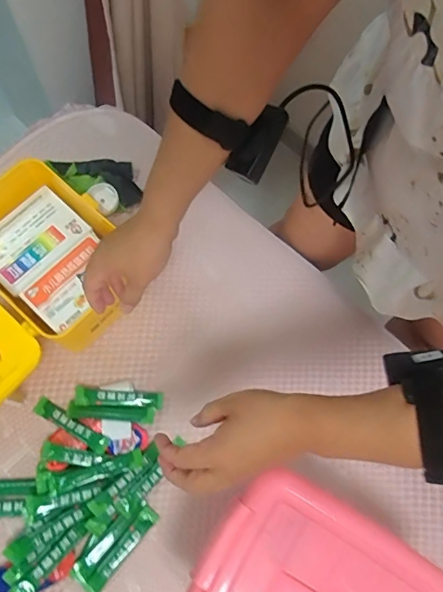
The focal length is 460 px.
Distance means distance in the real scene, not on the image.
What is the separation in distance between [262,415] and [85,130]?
61.5 centimetres

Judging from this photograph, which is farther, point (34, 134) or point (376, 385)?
point (34, 134)

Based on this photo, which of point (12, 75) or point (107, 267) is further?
point (12, 75)

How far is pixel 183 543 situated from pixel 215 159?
0.49 m

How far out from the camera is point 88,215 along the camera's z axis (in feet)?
2.18

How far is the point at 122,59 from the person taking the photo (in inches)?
35.55

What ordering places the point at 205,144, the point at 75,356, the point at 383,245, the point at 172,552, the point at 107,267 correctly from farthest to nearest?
the point at 75,356 → the point at 172,552 → the point at 383,245 → the point at 107,267 → the point at 205,144

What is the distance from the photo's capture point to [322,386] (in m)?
0.68

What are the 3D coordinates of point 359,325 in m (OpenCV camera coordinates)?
(0.214, 0.046, 0.719)

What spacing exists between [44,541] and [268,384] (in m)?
0.35

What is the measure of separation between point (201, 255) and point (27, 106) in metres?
1.38

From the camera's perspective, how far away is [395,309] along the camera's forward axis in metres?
0.57

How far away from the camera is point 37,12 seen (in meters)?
1.05

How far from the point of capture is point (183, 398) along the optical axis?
66.5cm

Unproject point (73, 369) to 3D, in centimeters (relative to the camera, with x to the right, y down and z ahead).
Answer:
(-21.3, 10.6, 66.4)

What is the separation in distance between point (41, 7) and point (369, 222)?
3.137ft

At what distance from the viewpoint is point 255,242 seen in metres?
0.77

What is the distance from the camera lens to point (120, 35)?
86.3 cm

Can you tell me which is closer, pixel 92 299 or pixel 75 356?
pixel 92 299

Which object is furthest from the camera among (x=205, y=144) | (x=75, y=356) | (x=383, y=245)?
(x=75, y=356)

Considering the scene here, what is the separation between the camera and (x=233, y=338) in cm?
70.5

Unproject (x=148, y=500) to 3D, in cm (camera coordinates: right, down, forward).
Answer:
(-9.8, 27.3, 62.0)

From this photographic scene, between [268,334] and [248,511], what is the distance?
294 mm
